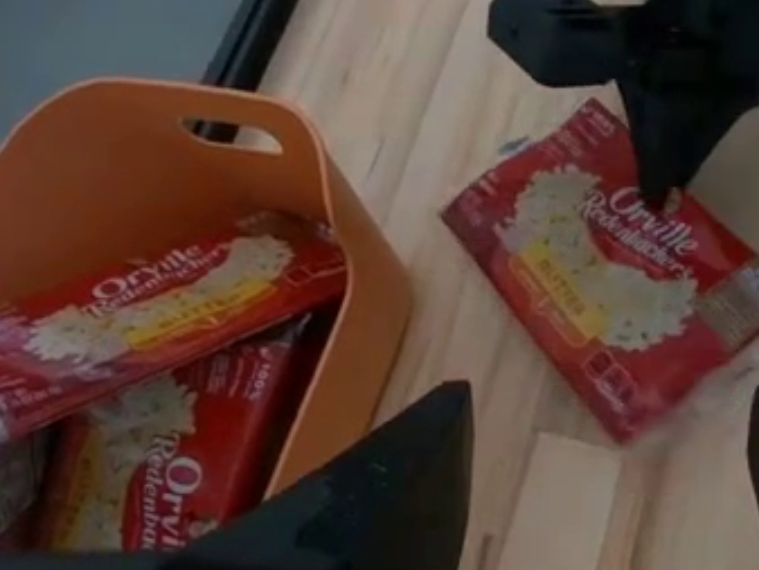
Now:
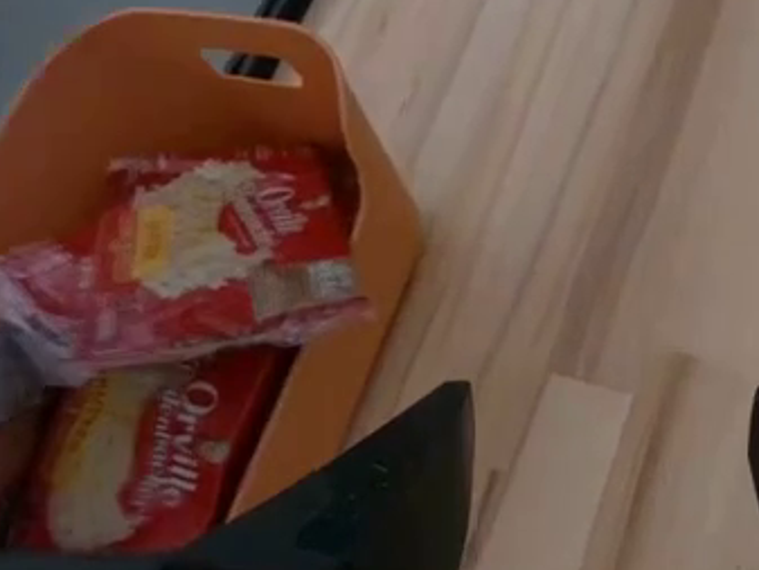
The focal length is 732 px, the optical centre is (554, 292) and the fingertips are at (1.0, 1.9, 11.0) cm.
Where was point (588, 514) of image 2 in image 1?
out of view
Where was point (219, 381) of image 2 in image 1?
[201, 455]
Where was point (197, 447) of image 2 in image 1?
[185, 528]
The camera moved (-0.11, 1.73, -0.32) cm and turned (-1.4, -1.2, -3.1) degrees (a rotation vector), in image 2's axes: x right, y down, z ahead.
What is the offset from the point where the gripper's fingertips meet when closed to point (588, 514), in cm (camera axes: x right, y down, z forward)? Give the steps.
Same point in image 1: out of view, so can't triangulate
Depth ≈ 32.3 cm
Right of the camera = (x - centre x) × depth / focal length = (588 - 554) × 32.3 / 732 = 1.5 cm
Down from the camera = (y - centre y) × depth / focal length = (514 - 292) × 32.3 / 732 = 9.8 cm
Offset = (right, down, depth) - fingertips = (1.5, 9.8, 32.3) - (1.0, 1.9, 11.0) = (0.5, 7.9, 21.3) cm
Between the fingers? no
